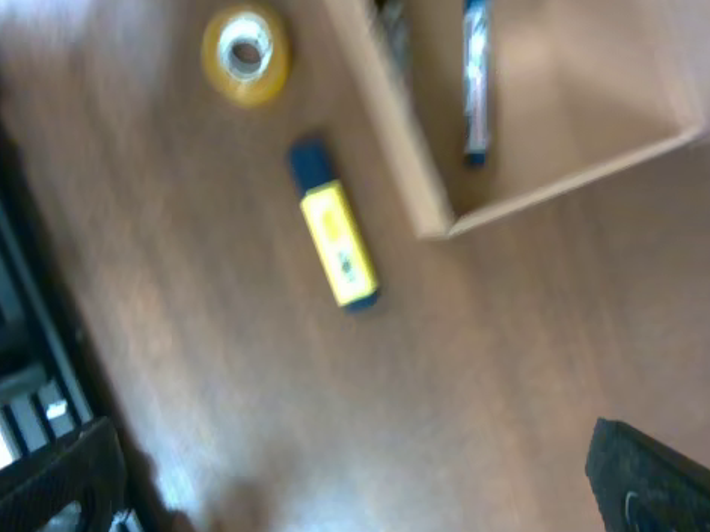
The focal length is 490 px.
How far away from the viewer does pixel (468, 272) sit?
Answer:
13.5 inches
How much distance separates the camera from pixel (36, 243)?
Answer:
13.1 inches
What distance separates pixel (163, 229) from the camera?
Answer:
13.2 inches
